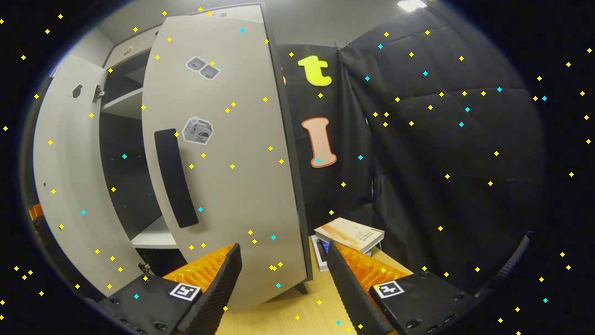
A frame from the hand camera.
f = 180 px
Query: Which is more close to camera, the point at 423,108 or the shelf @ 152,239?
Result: shelf @ 152,239
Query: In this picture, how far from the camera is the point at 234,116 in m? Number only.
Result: 0.259
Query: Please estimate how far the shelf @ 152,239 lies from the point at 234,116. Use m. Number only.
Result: 0.405
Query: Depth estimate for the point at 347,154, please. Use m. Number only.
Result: 1.017
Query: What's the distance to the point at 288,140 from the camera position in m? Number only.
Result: 0.327
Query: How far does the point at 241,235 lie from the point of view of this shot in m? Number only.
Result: 0.268
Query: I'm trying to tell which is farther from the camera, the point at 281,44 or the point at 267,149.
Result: point at 281,44
